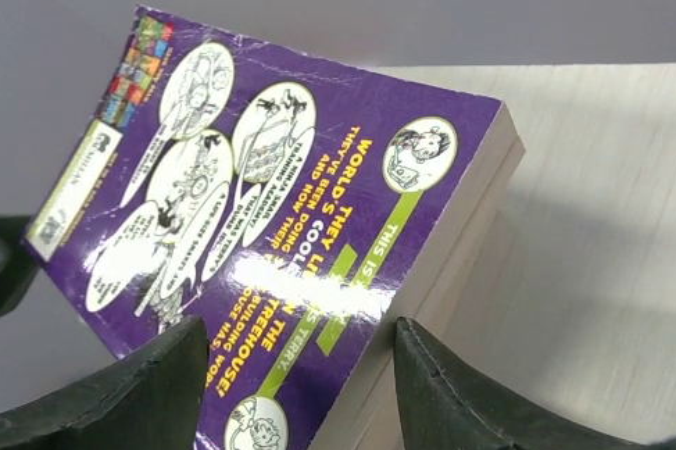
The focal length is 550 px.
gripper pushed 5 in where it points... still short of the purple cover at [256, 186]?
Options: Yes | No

No

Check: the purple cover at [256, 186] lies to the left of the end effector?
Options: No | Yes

Yes

